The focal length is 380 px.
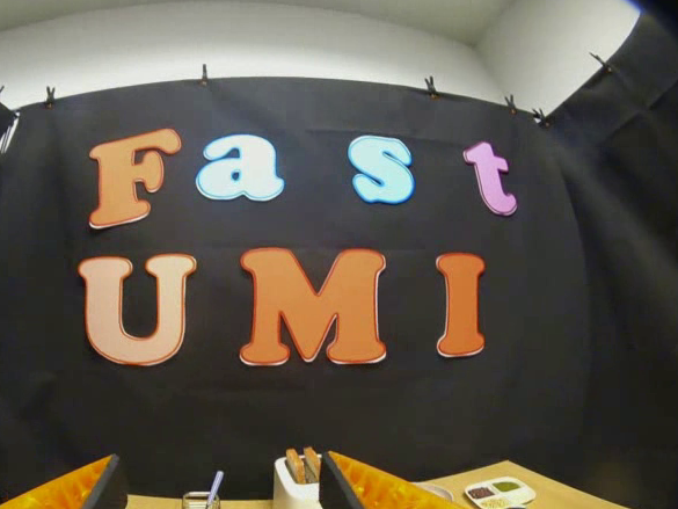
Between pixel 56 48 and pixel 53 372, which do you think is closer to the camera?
pixel 53 372

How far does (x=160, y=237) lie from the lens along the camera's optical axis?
0.825m

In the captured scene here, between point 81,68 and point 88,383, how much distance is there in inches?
52.88

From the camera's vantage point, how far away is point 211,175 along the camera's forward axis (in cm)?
90.9

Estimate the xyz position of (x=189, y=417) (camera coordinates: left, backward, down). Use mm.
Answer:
(310, -710, 411)

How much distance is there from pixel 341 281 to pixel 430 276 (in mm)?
252

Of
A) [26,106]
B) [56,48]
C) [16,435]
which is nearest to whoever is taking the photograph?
[16,435]

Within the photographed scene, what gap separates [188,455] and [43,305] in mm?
550

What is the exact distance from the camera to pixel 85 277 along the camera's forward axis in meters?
0.743

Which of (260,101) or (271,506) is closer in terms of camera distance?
(271,506)

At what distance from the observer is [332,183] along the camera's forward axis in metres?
0.985

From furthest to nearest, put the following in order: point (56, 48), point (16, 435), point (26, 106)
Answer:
point (56, 48), point (26, 106), point (16, 435)

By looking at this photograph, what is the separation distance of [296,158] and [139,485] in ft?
3.354

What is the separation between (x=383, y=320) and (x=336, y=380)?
0.647 feet

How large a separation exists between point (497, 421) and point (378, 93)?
3.901 ft

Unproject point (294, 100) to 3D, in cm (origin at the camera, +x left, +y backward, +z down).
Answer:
(9.9, -107.1, -53.8)

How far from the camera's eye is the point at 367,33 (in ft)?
4.810

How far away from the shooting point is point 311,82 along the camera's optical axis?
3.665 ft

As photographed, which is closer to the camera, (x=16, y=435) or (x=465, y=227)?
(x=16, y=435)

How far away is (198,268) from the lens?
0.821 metres

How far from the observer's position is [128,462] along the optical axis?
63.6cm

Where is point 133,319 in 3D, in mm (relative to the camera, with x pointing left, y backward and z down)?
(453, -746, 162)

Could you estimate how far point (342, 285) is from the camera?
889mm
